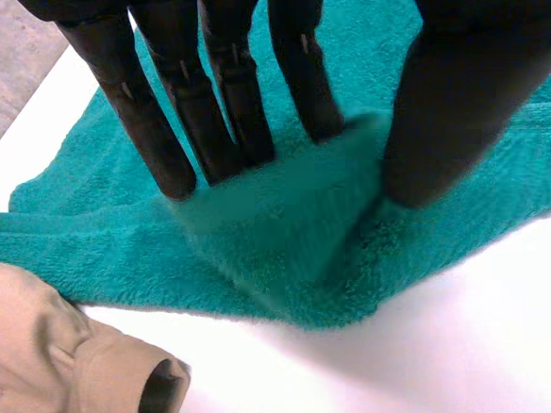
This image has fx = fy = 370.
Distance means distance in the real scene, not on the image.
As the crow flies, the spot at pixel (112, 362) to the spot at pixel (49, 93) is 47.9 centimetres.
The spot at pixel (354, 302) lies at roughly 12.4 centimetres from the camera.
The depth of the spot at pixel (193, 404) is 14.5 centimetres.
